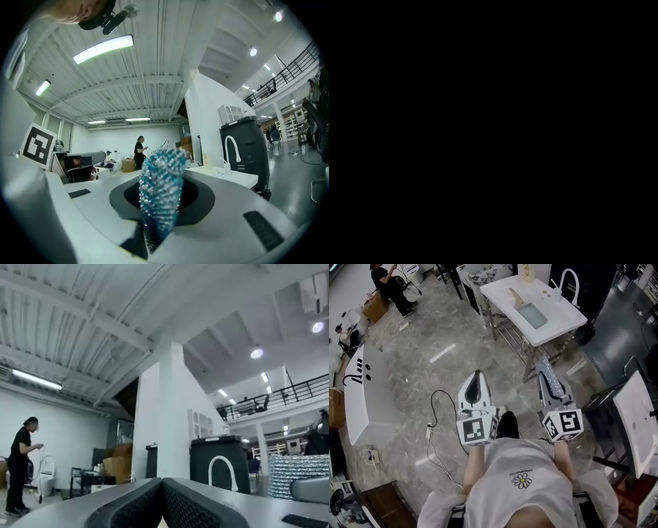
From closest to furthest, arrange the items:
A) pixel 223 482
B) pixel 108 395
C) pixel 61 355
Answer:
1. pixel 223 482
2. pixel 61 355
3. pixel 108 395

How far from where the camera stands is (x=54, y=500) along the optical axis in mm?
2112

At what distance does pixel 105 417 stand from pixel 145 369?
275.5cm

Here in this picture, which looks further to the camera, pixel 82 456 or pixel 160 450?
pixel 82 456

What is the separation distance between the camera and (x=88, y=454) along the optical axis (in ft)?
11.739

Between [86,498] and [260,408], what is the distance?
690.8 centimetres

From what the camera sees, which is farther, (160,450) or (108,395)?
(108,395)

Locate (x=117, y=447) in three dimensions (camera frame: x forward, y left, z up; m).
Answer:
(1.855, 0.693, -0.746)

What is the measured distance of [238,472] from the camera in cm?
100.9

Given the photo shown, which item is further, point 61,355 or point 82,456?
point 82,456

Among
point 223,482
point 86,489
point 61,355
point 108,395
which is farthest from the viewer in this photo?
point 108,395

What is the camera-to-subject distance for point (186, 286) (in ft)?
4.605

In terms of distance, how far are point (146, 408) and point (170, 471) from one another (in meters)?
1.372

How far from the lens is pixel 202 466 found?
46.66 inches

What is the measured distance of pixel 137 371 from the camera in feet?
8.173

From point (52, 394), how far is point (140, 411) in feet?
9.535

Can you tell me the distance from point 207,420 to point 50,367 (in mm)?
3777

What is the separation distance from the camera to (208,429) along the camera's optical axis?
10.460 feet

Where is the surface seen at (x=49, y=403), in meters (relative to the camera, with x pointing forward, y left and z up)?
(3.237, 3.306, -0.145)

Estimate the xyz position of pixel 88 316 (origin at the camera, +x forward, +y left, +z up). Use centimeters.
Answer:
(148.5, 93.4, 101.8)

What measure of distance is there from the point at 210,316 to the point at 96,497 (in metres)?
1.826

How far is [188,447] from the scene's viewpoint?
1.289 metres

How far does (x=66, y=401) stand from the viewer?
3.331 meters
